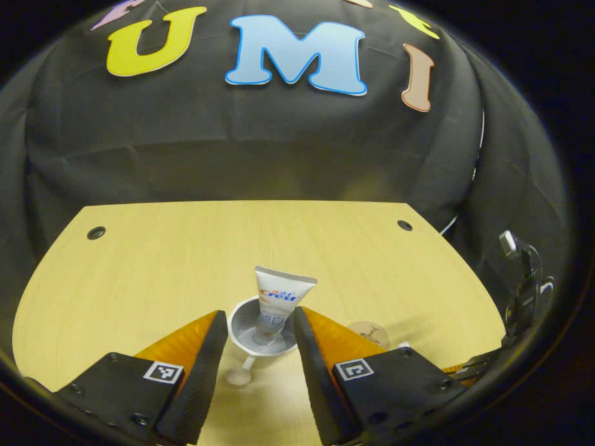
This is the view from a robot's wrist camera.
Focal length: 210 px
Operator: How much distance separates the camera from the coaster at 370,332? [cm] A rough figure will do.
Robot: 29 cm from the camera.
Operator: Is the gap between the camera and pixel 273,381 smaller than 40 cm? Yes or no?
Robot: Yes.
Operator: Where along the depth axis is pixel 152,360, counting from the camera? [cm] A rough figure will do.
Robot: The depth is 6 cm.
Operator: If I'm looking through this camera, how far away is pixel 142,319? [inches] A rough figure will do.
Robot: The camera is 9 in from pixel 142,319.
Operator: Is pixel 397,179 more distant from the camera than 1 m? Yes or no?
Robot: No.
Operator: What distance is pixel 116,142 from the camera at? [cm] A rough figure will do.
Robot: Depth: 38 cm.
